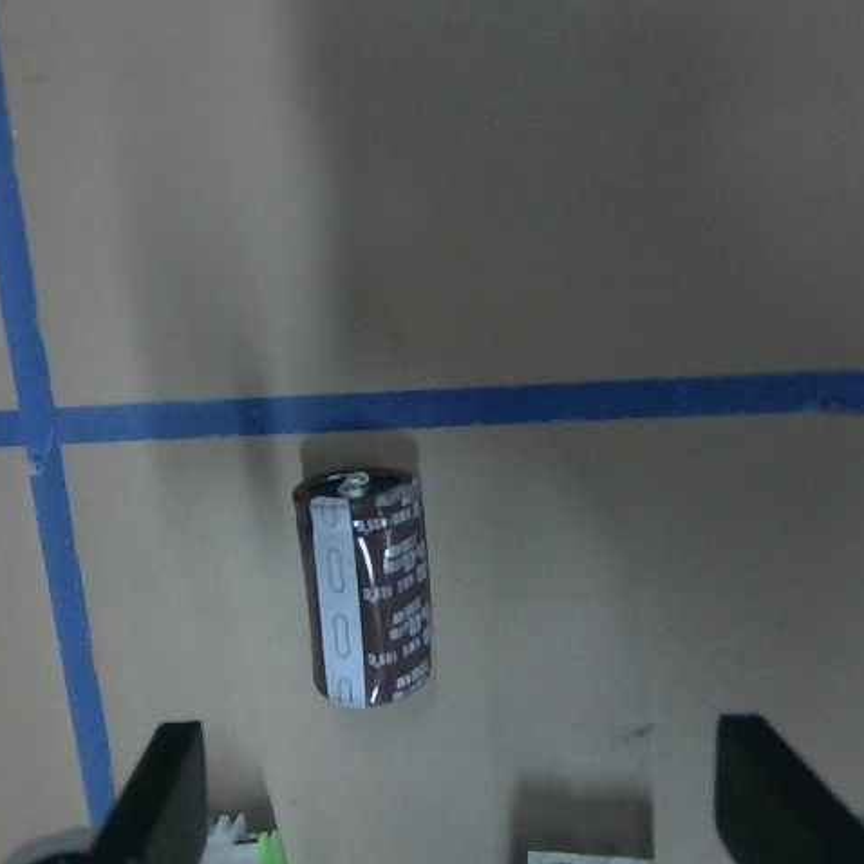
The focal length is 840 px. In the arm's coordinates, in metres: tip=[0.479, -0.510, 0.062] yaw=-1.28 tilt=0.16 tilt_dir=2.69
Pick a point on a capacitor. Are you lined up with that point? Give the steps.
Capacitor: pixel (364, 588)
Where the gripper would land: (459, 606)
Error right in the picture: about -0.020 m
Error up in the picture: about 0.017 m
Picture right, in the arm's axes = (cos(yaw), sin(yaw)) = (cos(-1.28), sin(-1.28)) = (0.287, -0.958)
Picture up, in the arm's axes = (-sin(yaw), cos(yaw)) = (0.958, 0.287)
Move = error right * picture right + error up * picture up = -0.020 * (0.287, -0.958) + 0.017 * (0.958, 0.287) = (0.011, 0.024) m
New position = tip + move = (0.479, -0.510) + (0.011, 0.024) = (0.490, -0.486) m
Distance to move = sqrt(0.011^2 + 0.024^2) = 0.026 m
Lined up (within 0.02 m)? 0.026 >= 0.02, so no
